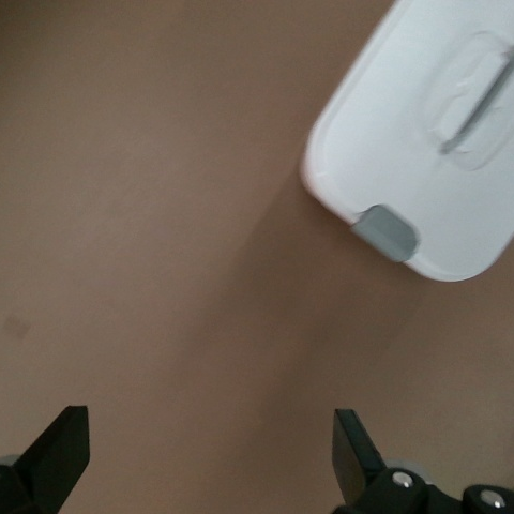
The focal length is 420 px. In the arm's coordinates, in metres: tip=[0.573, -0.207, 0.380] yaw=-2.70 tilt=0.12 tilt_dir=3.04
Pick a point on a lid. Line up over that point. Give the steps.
Lid: at (406, 182)
Where the gripper would land: (201, 267)
Offset right in the image ≈ 0.204 m
Offset up in the image ≈ 0.100 m
Image right, in the arm's axes = (cos(yaw), sin(yaw)) = (cos(-2.70), sin(-2.70)) = (-0.904, -0.427)
Image up, in the arm's axes = (-sin(yaw), cos(yaw)) = (0.427, -0.904)
Move = offset right · image right + offset up · image up = 0.204 · (-0.904, -0.427) + 0.100 · (0.427, -0.904) = (-0.142, -0.178) m
Goal = tip + move = (0.573, -0.207) + (-0.142, -0.178) = (0.431, -0.385) m
Length of the move = √((-0.142)² + (-0.178)²) = 0.228 m
Lined up to begin with (within 0.02 m)? 0.228 ≥ 0.02, so no
